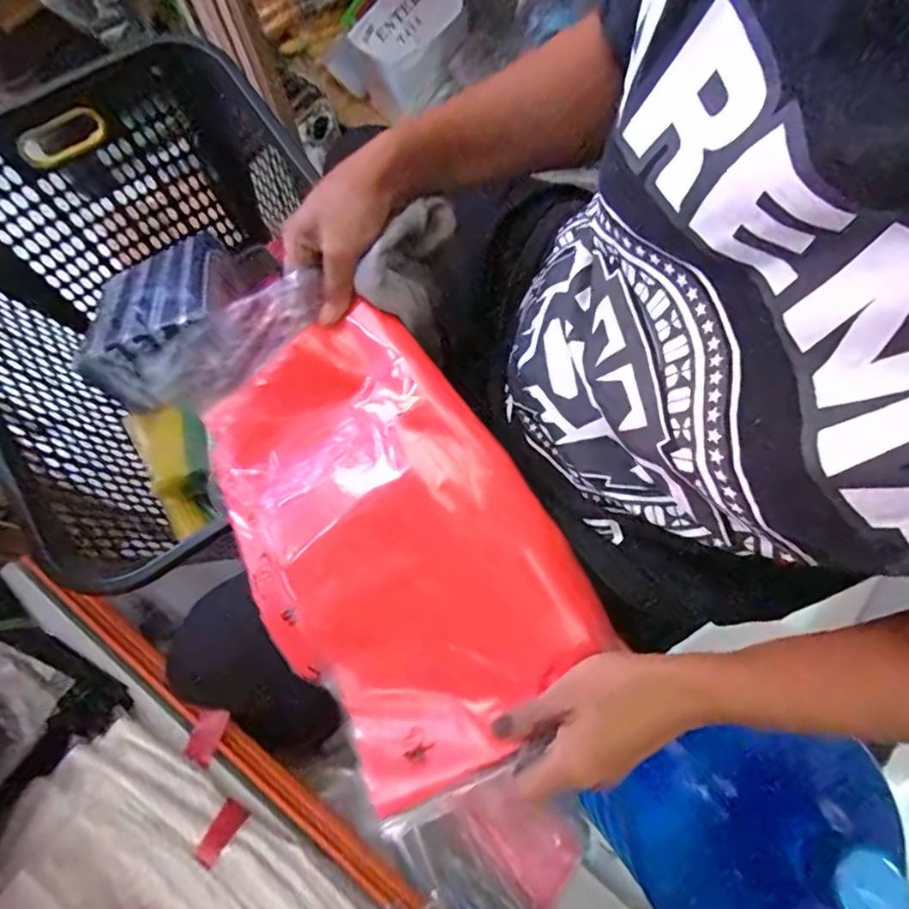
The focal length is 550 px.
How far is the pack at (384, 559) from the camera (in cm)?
38.4
